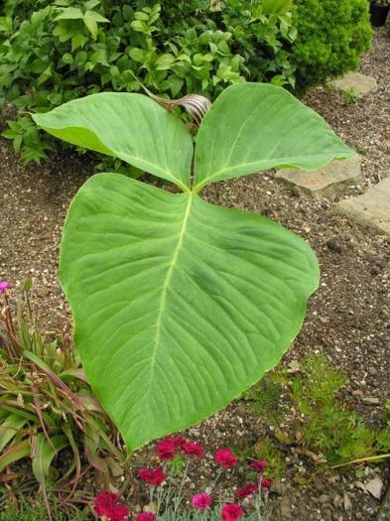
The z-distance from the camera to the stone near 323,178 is 128.3 inches.
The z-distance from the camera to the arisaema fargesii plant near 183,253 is 66.8 inches.
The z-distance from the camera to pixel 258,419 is 93.0 inches.
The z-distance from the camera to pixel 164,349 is 62.2 inches.
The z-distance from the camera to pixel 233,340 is 63.2 inches.
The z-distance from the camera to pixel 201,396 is 61.5 inches.
